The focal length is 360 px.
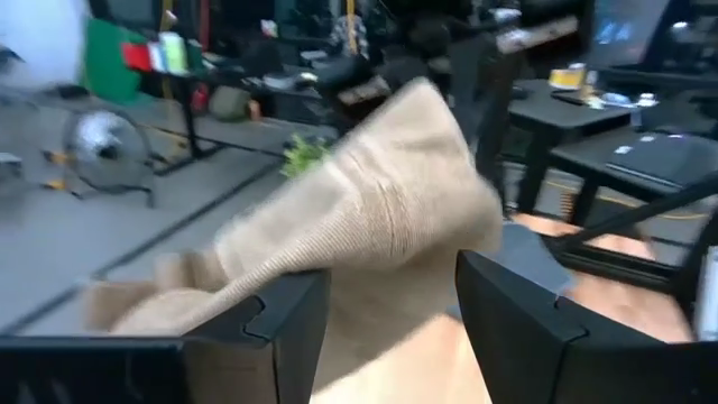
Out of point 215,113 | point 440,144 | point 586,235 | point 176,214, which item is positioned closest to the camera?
point 440,144

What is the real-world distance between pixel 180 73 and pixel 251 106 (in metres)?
1.81

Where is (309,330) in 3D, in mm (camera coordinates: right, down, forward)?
(-11, 26, 75)

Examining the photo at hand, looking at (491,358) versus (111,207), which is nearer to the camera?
(491,358)

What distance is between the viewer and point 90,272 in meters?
1.87

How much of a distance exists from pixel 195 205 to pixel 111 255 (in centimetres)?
63.9

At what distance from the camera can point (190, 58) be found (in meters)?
2.55

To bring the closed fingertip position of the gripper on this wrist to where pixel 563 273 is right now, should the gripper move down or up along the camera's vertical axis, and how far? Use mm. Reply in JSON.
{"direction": "down", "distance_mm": 97}

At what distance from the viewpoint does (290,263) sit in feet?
0.30

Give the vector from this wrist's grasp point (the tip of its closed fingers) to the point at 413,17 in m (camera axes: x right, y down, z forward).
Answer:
(0.025, -0.149, 0.139)

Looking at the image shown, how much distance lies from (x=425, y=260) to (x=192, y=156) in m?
3.46

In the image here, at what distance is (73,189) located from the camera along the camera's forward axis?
2586 mm

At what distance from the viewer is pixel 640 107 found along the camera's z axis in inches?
53.82

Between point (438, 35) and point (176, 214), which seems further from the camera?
point (176, 214)

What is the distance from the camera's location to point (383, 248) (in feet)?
0.33

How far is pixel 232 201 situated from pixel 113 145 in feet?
2.75

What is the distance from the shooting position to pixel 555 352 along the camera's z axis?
61 millimetres

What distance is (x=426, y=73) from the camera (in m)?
0.27

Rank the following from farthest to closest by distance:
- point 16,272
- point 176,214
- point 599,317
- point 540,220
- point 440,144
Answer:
point 176,214
point 16,272
point 540,220
point 440,144
point 599,317

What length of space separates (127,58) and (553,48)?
309.0 centimetres

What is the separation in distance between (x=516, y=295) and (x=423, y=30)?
0.747 feet

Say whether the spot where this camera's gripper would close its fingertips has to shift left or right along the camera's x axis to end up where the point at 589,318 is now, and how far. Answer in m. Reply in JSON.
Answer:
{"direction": "right", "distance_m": 0.031}

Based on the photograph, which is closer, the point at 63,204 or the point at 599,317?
the point at 599,317

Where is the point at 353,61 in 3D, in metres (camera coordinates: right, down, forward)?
(-0.007, -0.113, 0.282)

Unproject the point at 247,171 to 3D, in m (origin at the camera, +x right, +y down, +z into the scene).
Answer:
(-0.977, -0.303, 3.088)

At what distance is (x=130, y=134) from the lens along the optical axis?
7.901 ft

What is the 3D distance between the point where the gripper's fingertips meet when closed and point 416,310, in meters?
0.03
